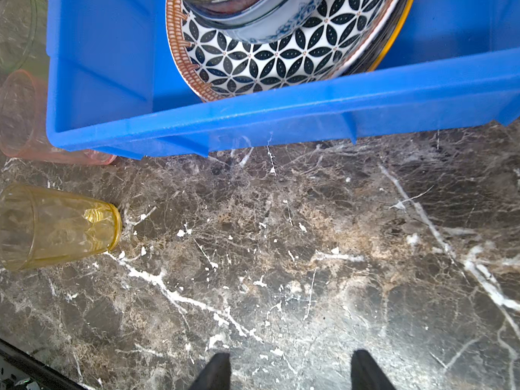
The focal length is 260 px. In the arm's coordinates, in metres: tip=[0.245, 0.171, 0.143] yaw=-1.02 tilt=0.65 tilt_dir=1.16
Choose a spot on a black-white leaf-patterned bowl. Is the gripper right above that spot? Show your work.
Black-white leaf-patterned bowl: at (224, 67)
Spot straight below the gripper: (352, 291)
Offset right in the image ≈ -0.101 m
Offset up in the image ≈ 0.184 m
Image right, in the arm's axes = (cos(yaw), sin(yaw)) = (cos(-1.02), sin(-1.02)) = (0.523, -0.852)
Image up, in the arm's axes = (-sin(yaw), cos(yaw)) = (0.852, 0.523)
Move = offset right × image right + offset up × image up = -0.101 × (0.523, -0.852) + 0.184 × (0.852, 0.523) = (0.104, 0.182) m
Target = tip + move = (0.245, 0.171) + (0.104, 0.182) = (0.349, 0.353) m
Distance to move = √(0.104² + 0.182²) = 0.210 m
Lined up (within 0.02 m)? 0.210 ≥ 0.02, so no
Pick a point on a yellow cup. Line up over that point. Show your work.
Yellow cup: at (53, 226)
Spot straight below the gripper: (352, 291)
Offset right in the image ≈ -0.287 m
Offset up in the image ≈ 0.054 m
Image right, in the arm's axes = (cos(yaw), sin(yaw)) = (cos(-1.02), sin(-1.02)) = (0.523, -0.852)
Image up, in the arm's axes = (-sin(yaw), cos(yaw)) = (0.852, 0.523)
Move = offset right × image right + offset up × image up = -0.287 × (0.523, -0.852) + 0.054 × (0.852, 0.523) = (-0.104, 0.273) m
Target = tip + move = (0.245, 0.171) + (-0.104, 0.273) = (0.141, 0.444) m
Distance to move = √((-0.104)² + 0.273²) = 0.292 m
Lined up already (within 0.02 m)? 0.292 ≥ 0.02, so no
